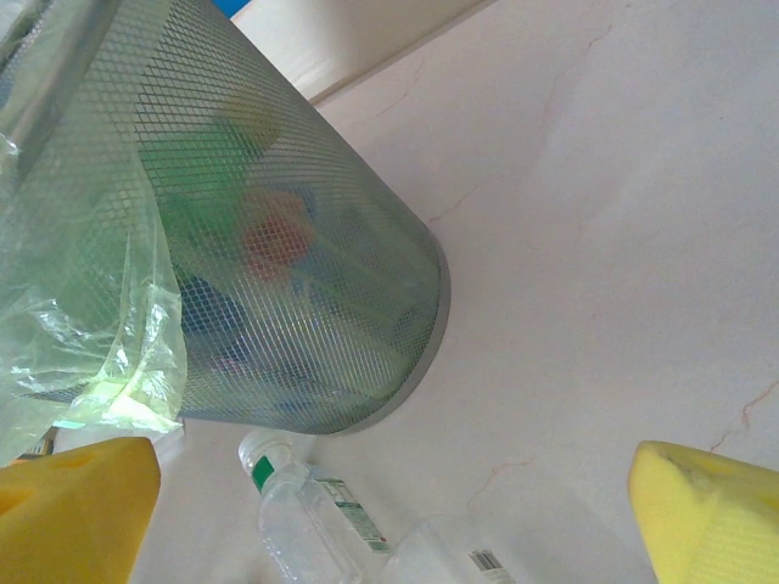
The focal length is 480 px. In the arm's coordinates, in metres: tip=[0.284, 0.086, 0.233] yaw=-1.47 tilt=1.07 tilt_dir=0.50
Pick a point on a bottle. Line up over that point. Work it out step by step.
Bottle: pixel (320, 535)
Going straight down, the gripper lands at: (629, 510)
Gap right in the image ~ -0.175 m
Gap up in the image ~ -0.013 m
Image right, in the arm's axes = (cos(yaw), sin(yaw)) = (cos(-1.47), sin(-1.47)) = (0.101, -0.995)
Image up, in the arm's axes = (-sin(yaw), cos(yaw)) = (0.995, 0.101)
Move = gap right * image right + gap up * image up = -0.175 * (0.101, -0.995) + (-0.013) * (0.995, 0.101) = (-0.031, 0.173) m
New position = tip + move = (0.284, 0.086) + (-0.031, 0.173) = (0.253, 0.259) m
Distance to move = sqrt((-0.031)**2 + 0.173**2) = 0.176 m
Lined up already (within 0.02 m)? 0.176 >= 0.02, so no
